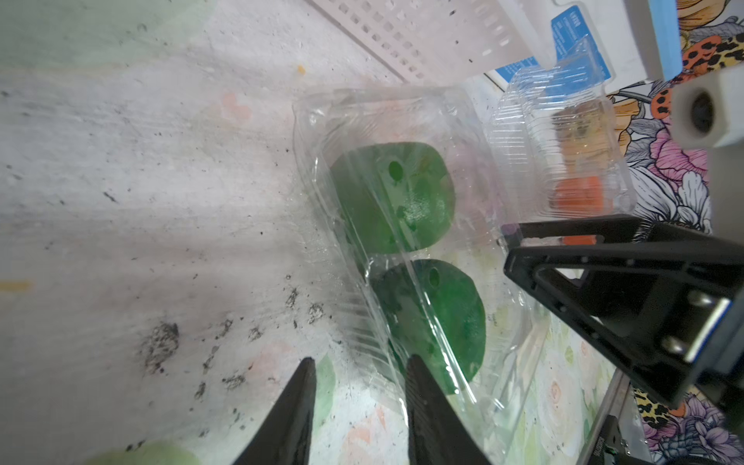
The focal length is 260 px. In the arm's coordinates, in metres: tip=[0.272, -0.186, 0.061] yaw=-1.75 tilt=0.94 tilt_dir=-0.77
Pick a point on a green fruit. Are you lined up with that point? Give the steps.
Green fruit: at (393, 179)
Where the gripper would land if it went straight down: (299, 350)
Gap right in the picture: about 0.024 m
Gap up in the picture: about 0.081 m
Picture right, in the arm's axes = (cos(yaw), sin(yaw)) = (cos(-1.75), sin(-1.75)) = (-0.178, -0.984)
Picture up, in the arm's axes = (-sin(yaw), cos(yaw)) = (0.984, -0.178)
Move = gap right * picture right + gap up * picture up = 0.024 * (-0.178, -0.984) + 0.081 * (0.984, -0.178) = (0.075, -0.038) m
Goal = tip + move = (0.272, -0.186) + (0.075, -0.038) = (0.347, -0.224) m
Distance to move = sqrt(0.075^2 + (-0.038)^2) = 0.084 m
Lined up (within 0.02 m)? 0.084 >= 0.02, so no
